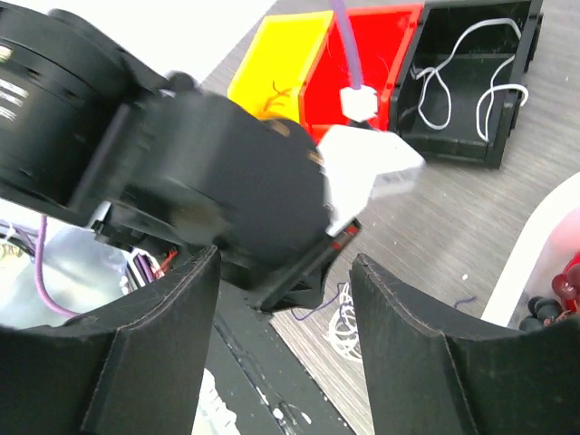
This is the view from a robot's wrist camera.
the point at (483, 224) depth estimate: 37.2 cm.
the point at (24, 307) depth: 66.0 cm.
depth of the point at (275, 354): 41.6 cm.
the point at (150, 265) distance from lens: 56.1 cm.
